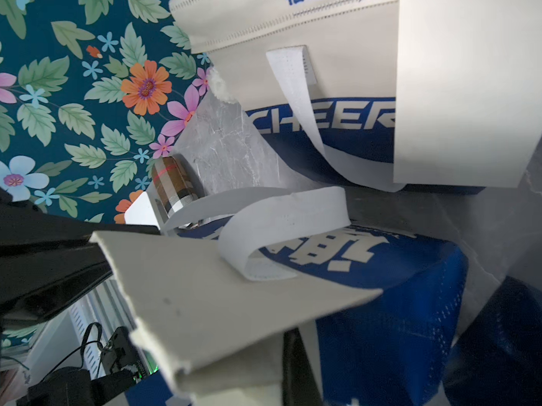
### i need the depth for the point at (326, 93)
17 cm

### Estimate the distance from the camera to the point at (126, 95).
51 cm

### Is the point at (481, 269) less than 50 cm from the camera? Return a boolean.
true

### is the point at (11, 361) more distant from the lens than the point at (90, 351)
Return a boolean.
true

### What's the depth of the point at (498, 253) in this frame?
26 cm

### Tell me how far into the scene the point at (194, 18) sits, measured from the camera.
15 cm

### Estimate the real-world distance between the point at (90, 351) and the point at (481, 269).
66 cm

